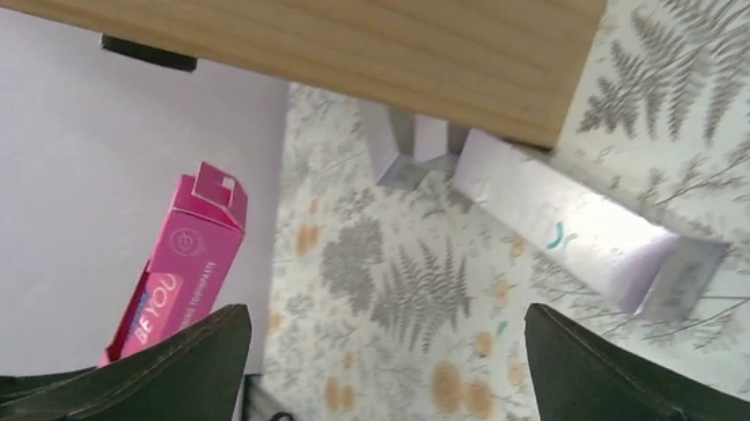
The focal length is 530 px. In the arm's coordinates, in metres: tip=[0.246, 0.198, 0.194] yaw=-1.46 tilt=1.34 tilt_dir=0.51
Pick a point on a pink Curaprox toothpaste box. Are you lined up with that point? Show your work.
Pink Curaprox toothpaste box: at (183, 274)
Where the gripper would land if it went straight down: (725, 341)
Error right in the picture ~ -0.117 m
Error up in the picture ~ 0.029 m
Picture right, in the arm's axes = (cos(yaw), sin(yaw)) = (cos(-1.46), sin(-1.46)) = (0.111, -0.994)
Picture up, in the arm's axes = (-sin(yaw), cos(yaw)) = (0.994, 0.111)
Move = error right * picture right + error up * picture up = -0.117 * (0.111, -0.994) + 0.029 * (0.994, 0.111) = (0.016, 0.120) m
Goal = tip + move = (0.246, 0.198) + (0.016, 0.120) = (0.262, 0.318) m
Length of the move = sqrt(0.016**2 + 0.120**2) = 0.121 m
Lined up (within 0.02 m)? 0.121 >= 0.02, so no
